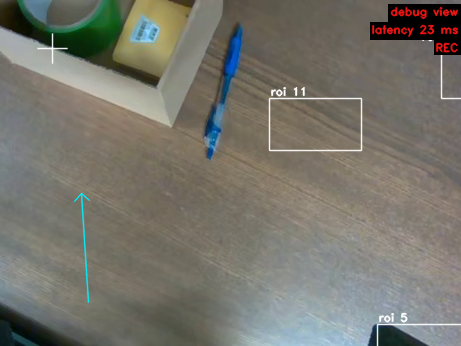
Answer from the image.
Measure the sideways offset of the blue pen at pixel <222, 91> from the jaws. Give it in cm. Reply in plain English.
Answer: 2.9 centimeters right, more or less.
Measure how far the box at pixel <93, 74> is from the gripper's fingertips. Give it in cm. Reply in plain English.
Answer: That's about 27.8 centimeters.
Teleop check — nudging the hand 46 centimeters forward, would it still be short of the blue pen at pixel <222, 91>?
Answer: Nope.
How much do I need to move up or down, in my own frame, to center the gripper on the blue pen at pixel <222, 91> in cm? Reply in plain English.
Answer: The blue pen at pixel <222, 91> is 1.8 centimeters up.
